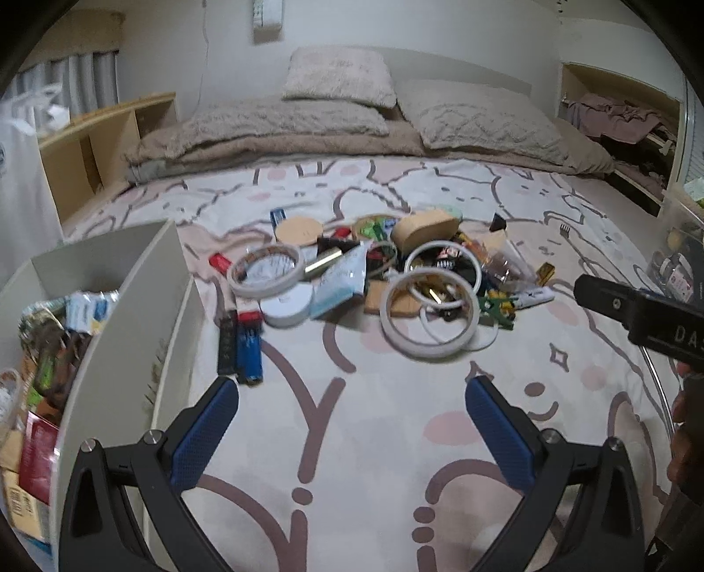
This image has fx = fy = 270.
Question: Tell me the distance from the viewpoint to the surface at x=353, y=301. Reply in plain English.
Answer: I'd say 27.6 cm.

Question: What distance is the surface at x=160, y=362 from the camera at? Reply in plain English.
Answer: I'd say 16.1 cm.

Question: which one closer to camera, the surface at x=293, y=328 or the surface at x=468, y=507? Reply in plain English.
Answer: The surface at x=468, y=507 is the nearer one.

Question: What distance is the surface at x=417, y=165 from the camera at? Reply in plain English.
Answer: About 59.1 cm from the camera.

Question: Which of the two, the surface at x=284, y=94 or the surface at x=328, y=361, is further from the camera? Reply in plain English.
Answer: The surface at x=284, y=94 lies farther out.

